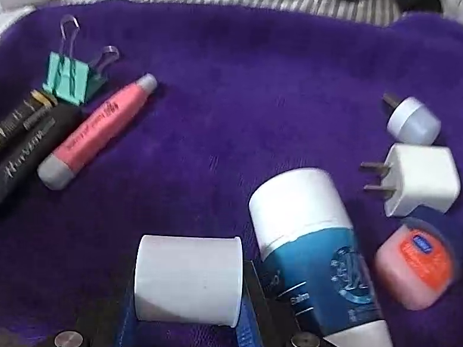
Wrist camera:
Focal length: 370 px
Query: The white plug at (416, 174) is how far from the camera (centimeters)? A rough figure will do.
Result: 13 centimeters
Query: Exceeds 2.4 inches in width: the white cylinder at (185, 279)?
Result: nope
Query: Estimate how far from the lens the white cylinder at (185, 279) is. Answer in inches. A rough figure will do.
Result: 4 inches
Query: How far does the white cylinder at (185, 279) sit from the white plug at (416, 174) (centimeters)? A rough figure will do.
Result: 11 centimeters
